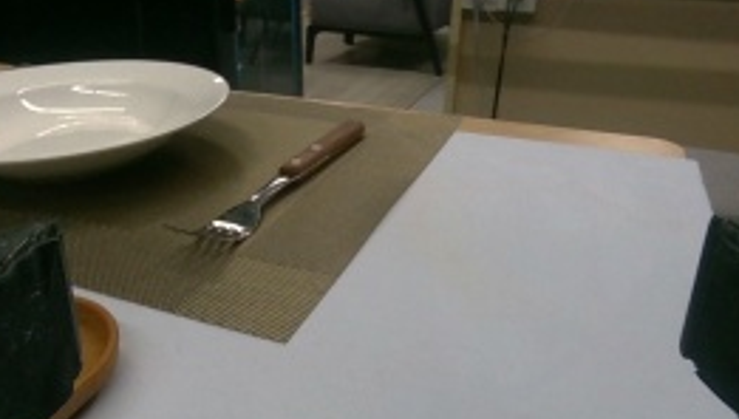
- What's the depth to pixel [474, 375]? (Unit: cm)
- 21.7 centimeters.
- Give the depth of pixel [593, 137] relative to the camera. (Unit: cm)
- 50.6 centimeters.
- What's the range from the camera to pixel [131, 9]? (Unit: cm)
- 140.6 centimeters.
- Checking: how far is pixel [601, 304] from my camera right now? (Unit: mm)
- 259 millimeters.
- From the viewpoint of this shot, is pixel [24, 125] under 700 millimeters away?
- Yes.
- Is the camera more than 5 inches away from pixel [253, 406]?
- Yes.
